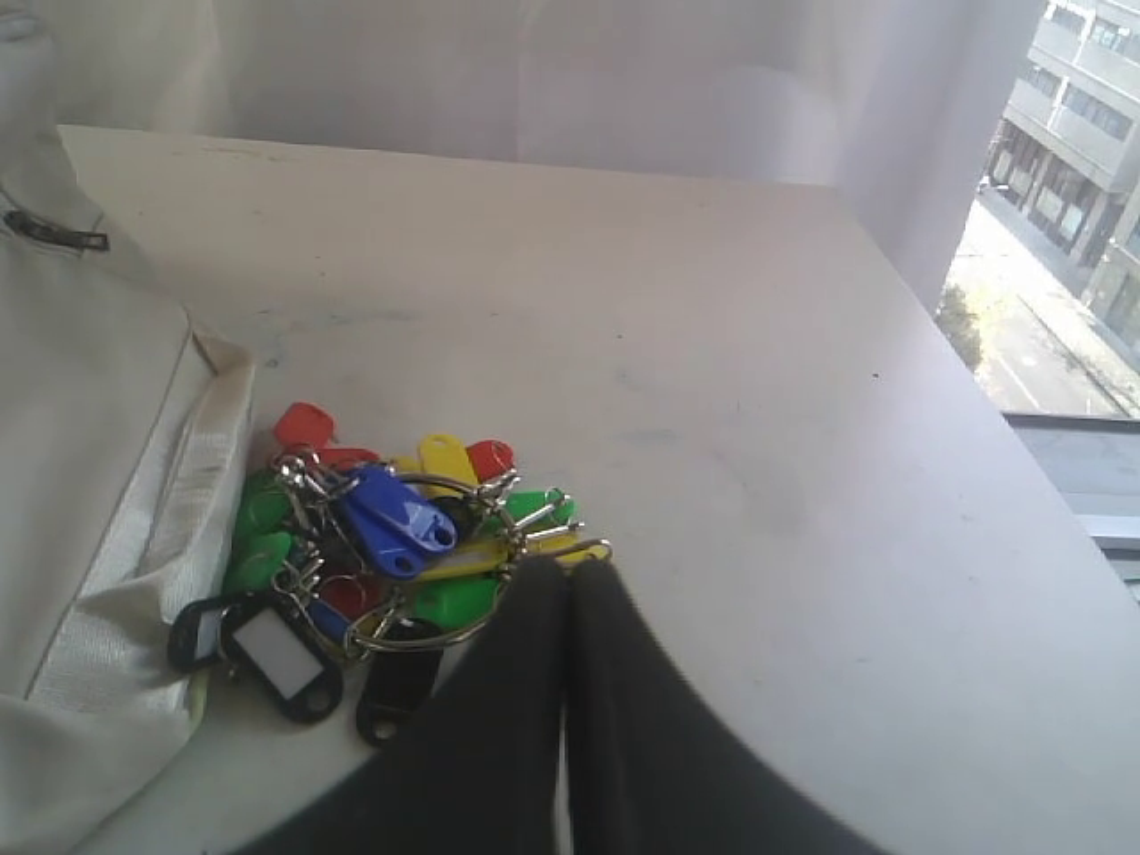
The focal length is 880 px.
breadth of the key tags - 3.9 centimeters
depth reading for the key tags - 33.4 centimeters
